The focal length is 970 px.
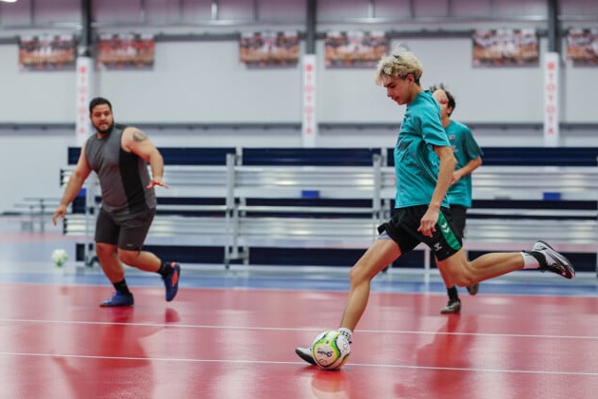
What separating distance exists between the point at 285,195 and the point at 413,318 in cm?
578

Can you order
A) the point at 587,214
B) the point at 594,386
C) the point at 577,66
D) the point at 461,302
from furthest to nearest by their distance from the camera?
the point at 577,66
the point at 587,214
the point at 461,302
the point at 594,386

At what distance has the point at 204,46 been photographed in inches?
1321

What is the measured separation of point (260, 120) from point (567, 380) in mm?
27854

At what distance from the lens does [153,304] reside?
388 inches

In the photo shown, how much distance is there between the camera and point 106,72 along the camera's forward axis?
113 ft

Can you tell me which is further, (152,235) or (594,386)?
(152,235)

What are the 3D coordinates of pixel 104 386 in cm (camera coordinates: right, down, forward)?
(-111, 107, 553)

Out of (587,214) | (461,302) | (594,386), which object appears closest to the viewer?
(594,386)

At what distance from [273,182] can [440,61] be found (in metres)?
19.6

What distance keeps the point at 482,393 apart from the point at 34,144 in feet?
106

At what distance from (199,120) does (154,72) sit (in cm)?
234

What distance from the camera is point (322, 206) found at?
13841mm

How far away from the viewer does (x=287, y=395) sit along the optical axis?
17.6ft

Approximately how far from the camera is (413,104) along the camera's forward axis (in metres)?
6.31

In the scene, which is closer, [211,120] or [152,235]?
[152,235]

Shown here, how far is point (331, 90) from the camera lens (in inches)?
1290

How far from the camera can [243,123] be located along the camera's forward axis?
33.4 m

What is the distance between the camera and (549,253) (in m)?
6.84

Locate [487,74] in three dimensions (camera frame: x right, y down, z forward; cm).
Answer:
(616, -409, 3187)

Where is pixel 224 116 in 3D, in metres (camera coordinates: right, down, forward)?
(-2.58, -2.89, 33.64)

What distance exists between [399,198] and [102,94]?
29530 mm

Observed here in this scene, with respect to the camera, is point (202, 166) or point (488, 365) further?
point (202, 166)
